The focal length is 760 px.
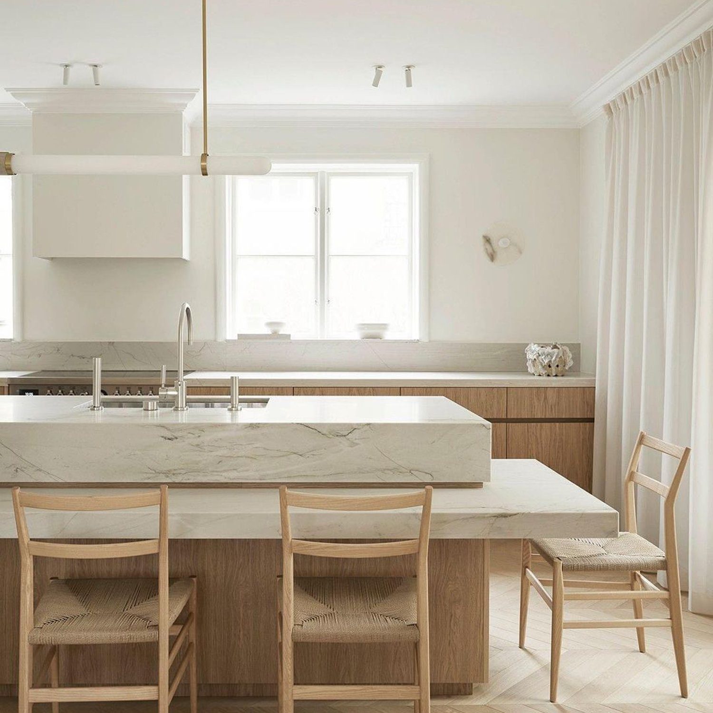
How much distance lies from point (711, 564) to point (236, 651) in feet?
6.92

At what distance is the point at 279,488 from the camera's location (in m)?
2.01

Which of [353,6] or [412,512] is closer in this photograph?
[412,512]

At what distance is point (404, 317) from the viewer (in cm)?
518

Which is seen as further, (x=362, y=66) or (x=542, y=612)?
(x=362, y=66)

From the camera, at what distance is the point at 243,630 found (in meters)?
2.49

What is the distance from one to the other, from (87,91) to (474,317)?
277 cm

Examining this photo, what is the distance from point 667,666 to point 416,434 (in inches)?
54.8

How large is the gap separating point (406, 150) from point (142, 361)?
7.30 ft

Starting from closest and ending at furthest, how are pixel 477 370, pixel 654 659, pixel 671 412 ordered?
pixel 654 659
pixel 671 412
pixel 477 370

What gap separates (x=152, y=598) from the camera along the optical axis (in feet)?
7.23

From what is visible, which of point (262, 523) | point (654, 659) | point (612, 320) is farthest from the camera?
point (612, 320)

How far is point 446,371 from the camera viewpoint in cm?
504

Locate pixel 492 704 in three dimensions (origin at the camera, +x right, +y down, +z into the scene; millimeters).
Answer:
(456, 1166, 2537)

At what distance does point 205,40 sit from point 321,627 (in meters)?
1.95

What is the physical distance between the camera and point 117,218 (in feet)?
15.1

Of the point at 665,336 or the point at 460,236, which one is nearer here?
the point at 665,336

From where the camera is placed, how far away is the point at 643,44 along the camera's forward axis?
12.3 ft

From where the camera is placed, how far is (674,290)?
137 inches

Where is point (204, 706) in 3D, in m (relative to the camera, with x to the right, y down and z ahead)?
(-0.50, 1.16, 2.52)

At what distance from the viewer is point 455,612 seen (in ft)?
8.20

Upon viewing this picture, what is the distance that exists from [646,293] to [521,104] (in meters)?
1.69

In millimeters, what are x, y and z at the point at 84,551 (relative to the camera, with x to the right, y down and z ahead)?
(-711, 510, 1979)
